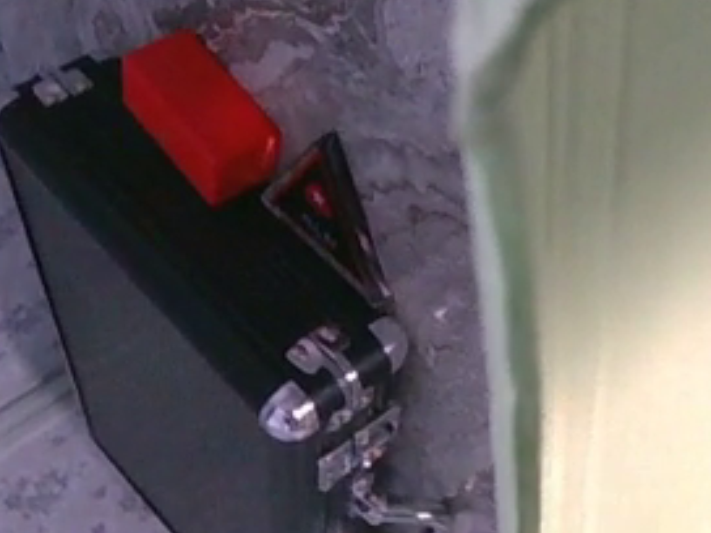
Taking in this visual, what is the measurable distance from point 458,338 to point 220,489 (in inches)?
6.42

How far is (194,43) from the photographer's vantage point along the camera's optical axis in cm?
40.8

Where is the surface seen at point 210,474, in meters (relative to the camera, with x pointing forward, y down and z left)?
(0.479, 0.094, 0.064)

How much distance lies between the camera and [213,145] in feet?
1.28

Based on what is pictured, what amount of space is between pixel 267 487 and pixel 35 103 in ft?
0.61

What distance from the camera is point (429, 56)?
29.5 centimetres

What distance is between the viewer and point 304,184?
385mm

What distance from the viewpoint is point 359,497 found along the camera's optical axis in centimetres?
45.0

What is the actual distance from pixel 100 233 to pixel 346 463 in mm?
132

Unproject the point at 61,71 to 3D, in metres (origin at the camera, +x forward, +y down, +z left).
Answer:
(0.460, -0.084, 0.124)

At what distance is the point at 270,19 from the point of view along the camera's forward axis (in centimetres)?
36.0

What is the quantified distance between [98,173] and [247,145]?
2.64 inches

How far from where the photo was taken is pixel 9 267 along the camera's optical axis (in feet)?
2.56

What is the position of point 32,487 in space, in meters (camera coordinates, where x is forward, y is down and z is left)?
(0.862, 0.176, 0.253)

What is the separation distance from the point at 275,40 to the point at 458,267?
4.06 inches

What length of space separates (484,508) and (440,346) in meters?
0.09

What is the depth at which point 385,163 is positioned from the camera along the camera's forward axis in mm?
348

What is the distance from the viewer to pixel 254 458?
1.341ft
